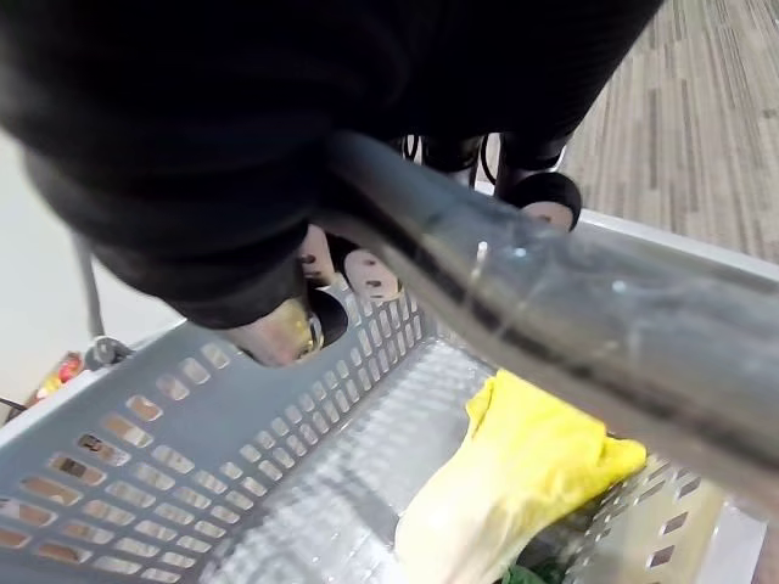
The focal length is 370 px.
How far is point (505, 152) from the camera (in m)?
0.10
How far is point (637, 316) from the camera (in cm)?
5.7
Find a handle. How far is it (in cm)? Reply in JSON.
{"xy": [663, 352], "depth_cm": 5.2}
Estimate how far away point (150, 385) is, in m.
0.20
